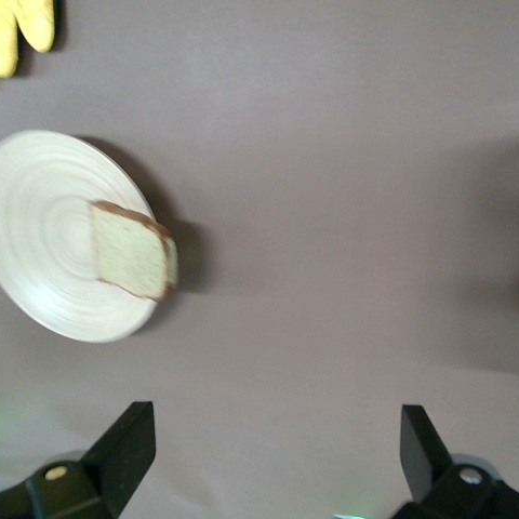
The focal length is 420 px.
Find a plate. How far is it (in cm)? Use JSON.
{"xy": [38, 181], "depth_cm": 57.2}
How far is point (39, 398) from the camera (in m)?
0.757
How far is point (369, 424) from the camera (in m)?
0.592
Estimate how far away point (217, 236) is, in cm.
55.8
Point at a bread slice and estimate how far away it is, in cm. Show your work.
Location: (134, 248)
Edges: (131, 210), (140, 297)
Size in pixels = √((140 - 131)² + (297 - 210)²) = 87 px
Real size ≈ 11.6 cm
Depth = focal length × real size / size in pixels = 420 × 11.6 / 87 = 56.0 cm
